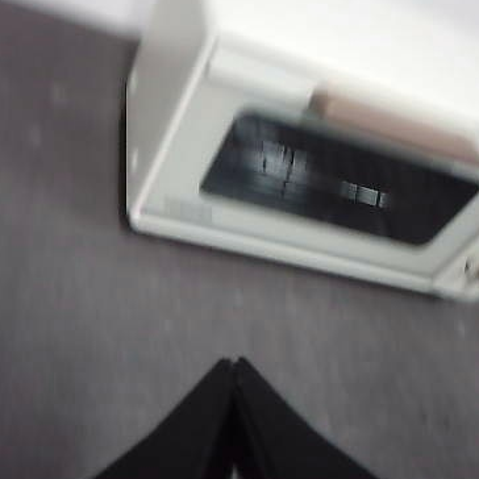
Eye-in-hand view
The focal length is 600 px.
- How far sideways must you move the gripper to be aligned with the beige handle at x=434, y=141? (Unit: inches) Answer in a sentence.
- The side offset from the fingertips to the beige handle at x=434, y=141 works out to 5.6in right.
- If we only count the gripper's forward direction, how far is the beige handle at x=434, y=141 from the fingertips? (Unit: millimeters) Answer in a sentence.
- The approach depth from the fingertips to the beige handle at x=434, y=141 is about 325mm.
